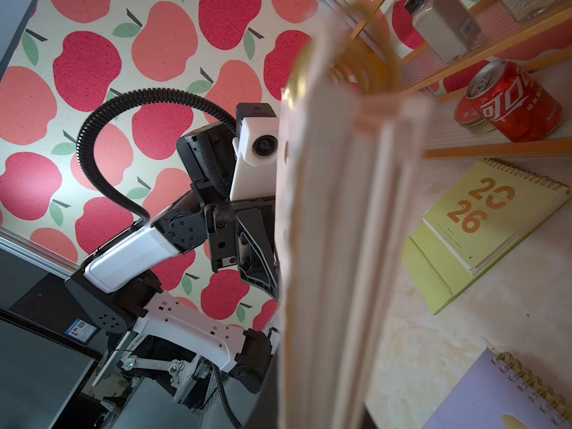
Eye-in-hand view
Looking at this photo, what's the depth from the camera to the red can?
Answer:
Roughly 316mm.
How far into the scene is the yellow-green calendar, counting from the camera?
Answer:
The depth is 331mm.
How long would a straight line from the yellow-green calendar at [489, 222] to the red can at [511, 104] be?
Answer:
Around 148mm.
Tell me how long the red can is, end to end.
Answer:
My estimate is 124mm.
